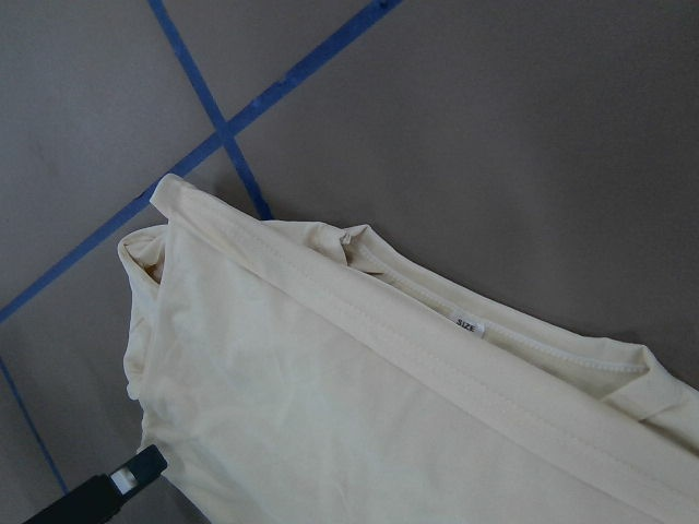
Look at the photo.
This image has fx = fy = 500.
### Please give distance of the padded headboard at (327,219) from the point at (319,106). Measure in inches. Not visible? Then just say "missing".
missing

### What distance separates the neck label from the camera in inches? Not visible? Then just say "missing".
10.6in

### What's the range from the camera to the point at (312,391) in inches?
12.9in

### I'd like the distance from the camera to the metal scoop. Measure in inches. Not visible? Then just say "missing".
missing

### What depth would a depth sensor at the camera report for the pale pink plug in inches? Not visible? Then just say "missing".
missing

